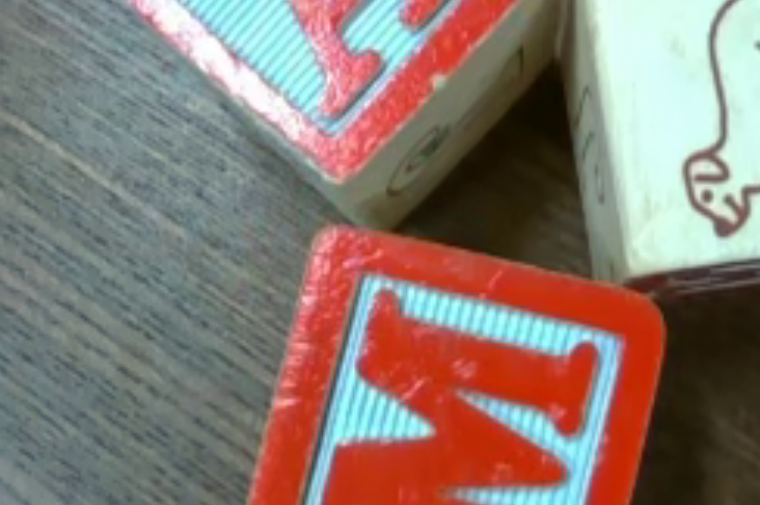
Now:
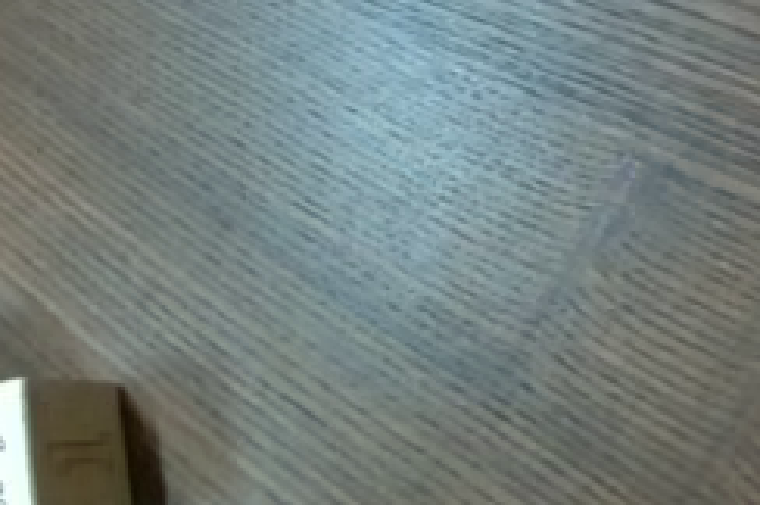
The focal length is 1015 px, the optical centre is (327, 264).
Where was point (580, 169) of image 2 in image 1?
out of view
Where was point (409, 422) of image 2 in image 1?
out of view
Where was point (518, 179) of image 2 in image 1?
out of view
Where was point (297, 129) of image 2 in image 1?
out of view
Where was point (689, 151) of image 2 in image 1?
out of view
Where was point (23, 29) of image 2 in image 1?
out of view
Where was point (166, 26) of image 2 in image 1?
out of view
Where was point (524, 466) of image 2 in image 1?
out of view
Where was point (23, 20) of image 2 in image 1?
out of view
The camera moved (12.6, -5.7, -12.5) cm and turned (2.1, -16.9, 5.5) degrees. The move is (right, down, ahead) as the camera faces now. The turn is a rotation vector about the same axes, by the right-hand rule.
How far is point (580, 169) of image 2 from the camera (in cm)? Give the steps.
Match in image 1: out of view, so can't triangulate
Estimated depth ≈ 17.6 cm
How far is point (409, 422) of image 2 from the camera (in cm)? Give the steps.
Match in image 1: out of view, so can't triangulate
Estimated depth ≈ 18.5 cm
